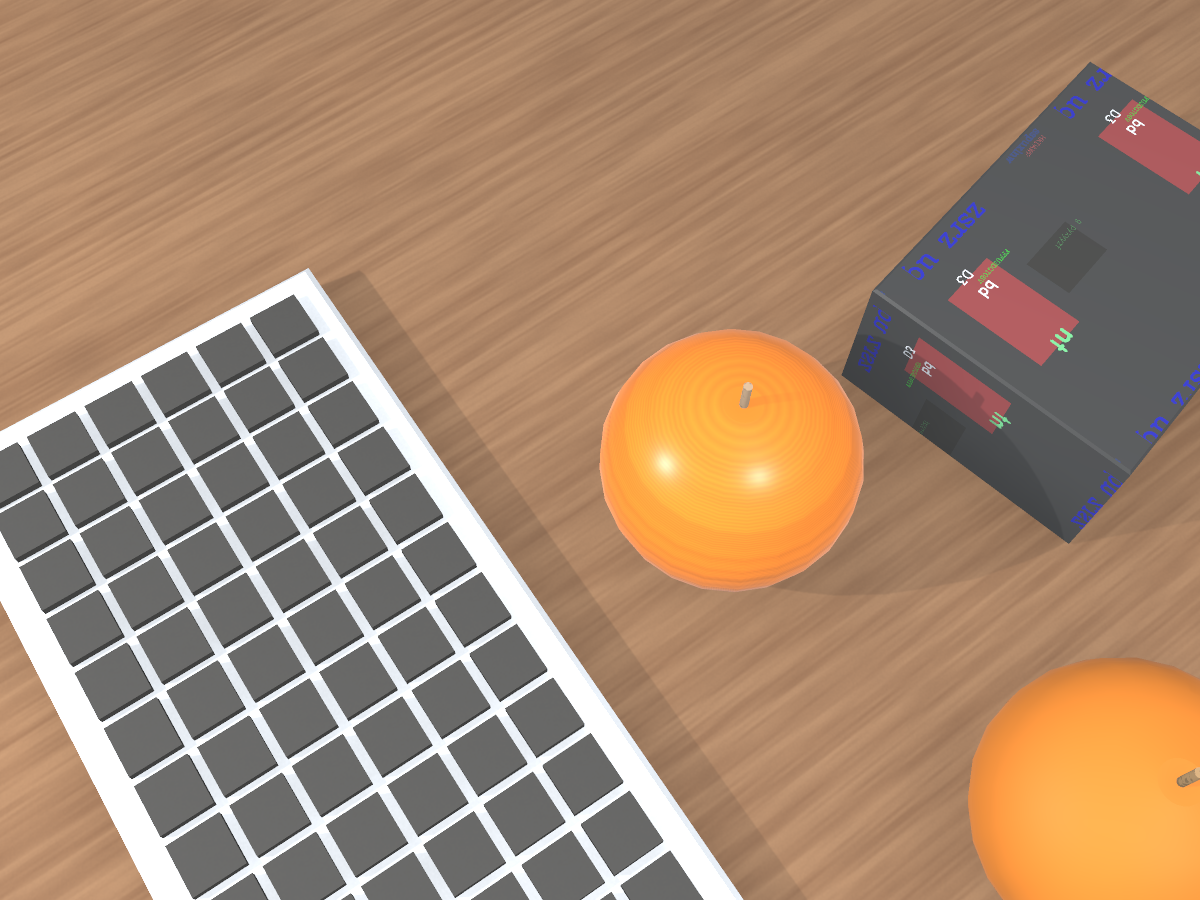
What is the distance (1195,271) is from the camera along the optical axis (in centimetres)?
39.5

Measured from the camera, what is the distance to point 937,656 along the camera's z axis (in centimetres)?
39.9

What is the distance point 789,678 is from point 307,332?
18.4 cm

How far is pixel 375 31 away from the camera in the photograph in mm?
500

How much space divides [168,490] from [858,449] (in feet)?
0.67

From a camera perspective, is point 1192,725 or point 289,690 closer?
point 1192,725

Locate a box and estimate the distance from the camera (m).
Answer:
(1052, 306), 0.390 m

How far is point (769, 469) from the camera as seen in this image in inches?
13.84

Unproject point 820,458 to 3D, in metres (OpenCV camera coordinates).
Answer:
(0.059, 0.002, 0.356)

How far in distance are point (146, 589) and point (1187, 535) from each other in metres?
0.32

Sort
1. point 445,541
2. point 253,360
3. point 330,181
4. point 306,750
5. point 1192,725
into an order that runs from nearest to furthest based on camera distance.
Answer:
point 1192,725
point 306,750
point 445,541
point 253,360
point 330,181

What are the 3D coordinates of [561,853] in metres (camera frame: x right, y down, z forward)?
(-0.010, 0.108, 0.357)

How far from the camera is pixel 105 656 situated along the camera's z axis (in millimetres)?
378

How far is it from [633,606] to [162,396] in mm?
159

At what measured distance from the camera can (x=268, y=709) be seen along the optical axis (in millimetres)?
372

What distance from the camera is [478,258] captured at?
0.46 metres

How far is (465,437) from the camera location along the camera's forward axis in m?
0.43

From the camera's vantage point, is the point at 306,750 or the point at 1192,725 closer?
the point at 1192,725
